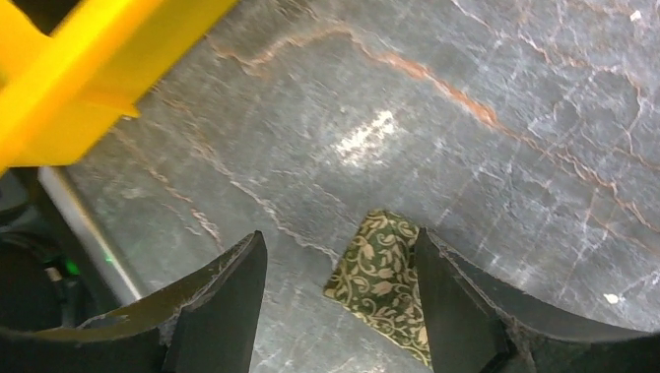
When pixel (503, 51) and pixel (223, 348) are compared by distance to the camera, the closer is pixel (223, 348).
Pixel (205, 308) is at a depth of 86 mm.
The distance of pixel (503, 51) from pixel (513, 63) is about 6 mm.
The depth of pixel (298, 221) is 183 mm.
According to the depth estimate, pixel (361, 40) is 177 mm from the camera.
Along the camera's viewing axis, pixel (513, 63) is 164 mm out.
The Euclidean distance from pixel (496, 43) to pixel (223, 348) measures 146 mm.
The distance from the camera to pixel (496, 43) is 165 mm.
